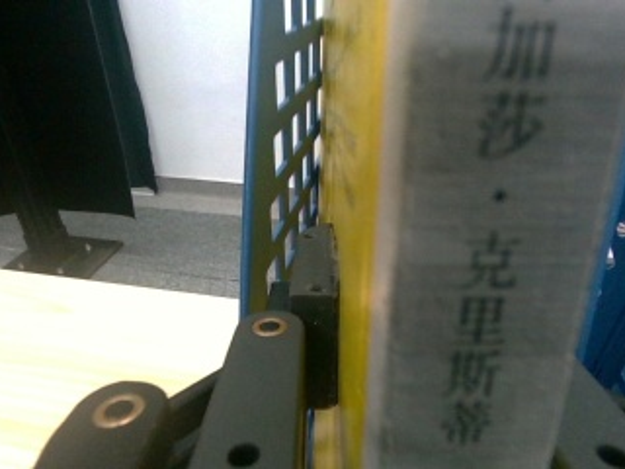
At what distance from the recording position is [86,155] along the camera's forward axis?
127.9 cm

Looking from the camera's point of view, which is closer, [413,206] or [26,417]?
[413,206]

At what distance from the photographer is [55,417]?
27.0 cm

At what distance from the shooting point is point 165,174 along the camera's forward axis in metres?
1.89

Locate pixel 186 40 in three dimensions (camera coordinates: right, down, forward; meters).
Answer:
(-0.457, -0.709, 1.563)

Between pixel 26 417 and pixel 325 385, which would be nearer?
pixel 325 385

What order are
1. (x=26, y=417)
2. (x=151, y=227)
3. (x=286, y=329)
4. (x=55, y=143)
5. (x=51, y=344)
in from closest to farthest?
(x=286, y=329) < (x=26, y=417) < (x=51, y=344) < (x=55, y=143) < (x=151, y=227)

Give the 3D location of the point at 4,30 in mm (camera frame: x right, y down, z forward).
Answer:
(-795, -530, 1129)

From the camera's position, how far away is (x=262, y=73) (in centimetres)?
10.8

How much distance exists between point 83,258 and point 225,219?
51.8 cm

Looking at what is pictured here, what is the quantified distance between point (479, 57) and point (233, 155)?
5.839 ft

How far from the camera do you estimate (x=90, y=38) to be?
43.81 inches

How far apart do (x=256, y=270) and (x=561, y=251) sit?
74 millimetres

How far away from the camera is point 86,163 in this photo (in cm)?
129.5

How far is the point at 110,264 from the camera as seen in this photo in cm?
148.1

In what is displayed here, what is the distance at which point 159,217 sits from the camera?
68.63 inches

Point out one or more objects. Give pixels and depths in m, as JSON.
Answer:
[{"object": "yellow book", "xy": [465, 243], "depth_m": 0.037}]
